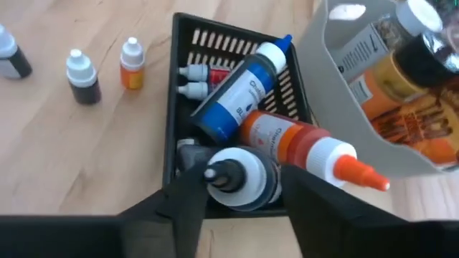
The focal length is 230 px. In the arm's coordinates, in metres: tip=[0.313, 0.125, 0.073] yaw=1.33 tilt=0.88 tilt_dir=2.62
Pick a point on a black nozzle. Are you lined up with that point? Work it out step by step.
Black nozzle: pixel (240, 178)
Spot straight below the gripper: (250, 170)
Offset right in the image ≈ -0.008 m
Offset up in the image ≈ -0.007 m
Image right, in the arm's axes = (cos(yaw), sin(yaw)) = (cos(1.33), sin(1.33)) = (0.238, 0.971)
Image up, in the arm's axes = (-sin(yaw), cos(yaw)) = (-0.971, 0.238)
Move = offset right × image right + offset up × image up = -0.008 × (0.238, 0.971) + (-0.007) × (-0.971, 0.238) = (0.005, -0.009) m
Target = tip + move = (0.313, 0.125) + (0.005, -0.009) = (0.318, 0.116) m
Distance to move = √(0.005² + (-0.009)²) = 0.010 m
Lined up (within 0.02 m)? 0.010 < 0.02, so yes
